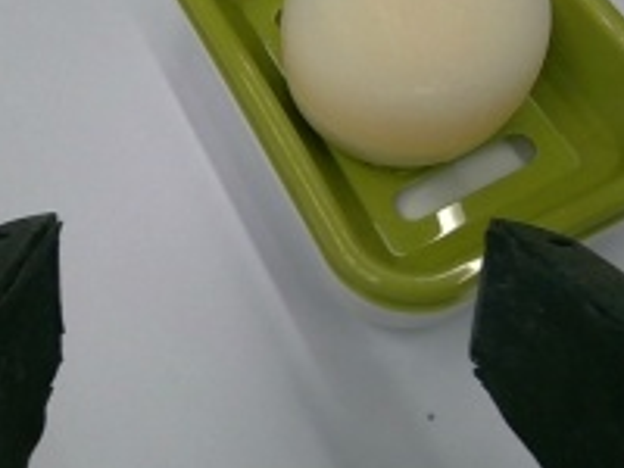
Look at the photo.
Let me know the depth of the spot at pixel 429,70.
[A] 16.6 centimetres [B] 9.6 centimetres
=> A
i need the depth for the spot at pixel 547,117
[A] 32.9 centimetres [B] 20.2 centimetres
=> B
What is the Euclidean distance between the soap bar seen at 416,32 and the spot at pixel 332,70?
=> 2.1 centimetres
